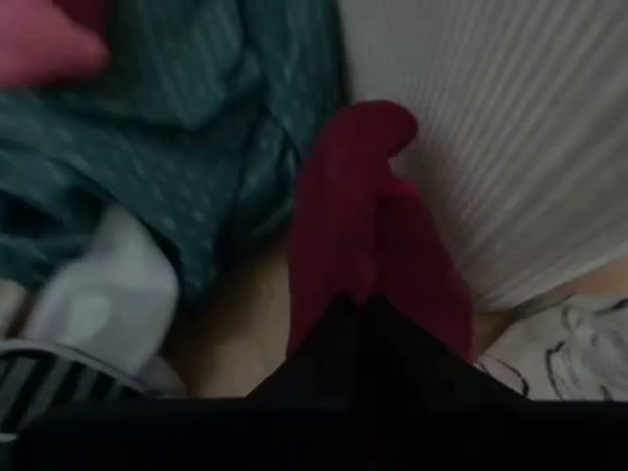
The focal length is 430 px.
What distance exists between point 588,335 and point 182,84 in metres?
0.161

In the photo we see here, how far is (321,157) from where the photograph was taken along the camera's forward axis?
121mm

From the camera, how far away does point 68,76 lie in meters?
0.134

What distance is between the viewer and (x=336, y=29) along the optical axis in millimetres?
171

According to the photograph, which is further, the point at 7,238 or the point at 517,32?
the point at 7,238

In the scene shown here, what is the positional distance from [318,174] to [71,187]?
7.5 centimetres

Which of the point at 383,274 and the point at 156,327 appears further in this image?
the point at 156,327

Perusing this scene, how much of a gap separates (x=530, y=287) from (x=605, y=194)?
0.062m

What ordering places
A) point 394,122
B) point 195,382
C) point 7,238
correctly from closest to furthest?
point 394,122, point 7,238, point 195,382

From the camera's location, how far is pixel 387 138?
0.121 m

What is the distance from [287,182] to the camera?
0.172 metres

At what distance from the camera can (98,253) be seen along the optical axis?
5.50 inches

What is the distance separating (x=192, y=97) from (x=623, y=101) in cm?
12.7

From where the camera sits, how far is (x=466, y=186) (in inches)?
4.91

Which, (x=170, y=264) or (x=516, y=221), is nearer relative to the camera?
(x=516, y=221)

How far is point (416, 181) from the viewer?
157 millimetres

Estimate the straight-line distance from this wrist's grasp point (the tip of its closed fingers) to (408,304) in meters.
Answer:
0.016

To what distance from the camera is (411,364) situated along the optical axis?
6.7 centimetres

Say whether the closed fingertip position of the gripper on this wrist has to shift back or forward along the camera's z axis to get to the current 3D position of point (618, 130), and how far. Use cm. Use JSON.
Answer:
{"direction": "back", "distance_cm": 3.8}

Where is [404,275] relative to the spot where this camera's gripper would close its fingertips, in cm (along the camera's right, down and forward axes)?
(1.4, -0.8, 1.0)

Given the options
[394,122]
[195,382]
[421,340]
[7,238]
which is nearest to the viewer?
[421,340]

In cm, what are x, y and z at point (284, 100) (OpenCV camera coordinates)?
(-1.1, -5.2, 16.3)

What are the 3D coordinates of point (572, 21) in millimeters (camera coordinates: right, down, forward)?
(44, -36, 71)

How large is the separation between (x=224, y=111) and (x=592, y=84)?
122 mm

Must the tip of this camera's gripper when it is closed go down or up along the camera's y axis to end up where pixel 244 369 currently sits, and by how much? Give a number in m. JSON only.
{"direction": "down", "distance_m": 0.037}

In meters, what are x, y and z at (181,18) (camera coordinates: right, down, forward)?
(-0.046, -0.076, 0.148)

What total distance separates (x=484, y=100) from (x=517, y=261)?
49mm
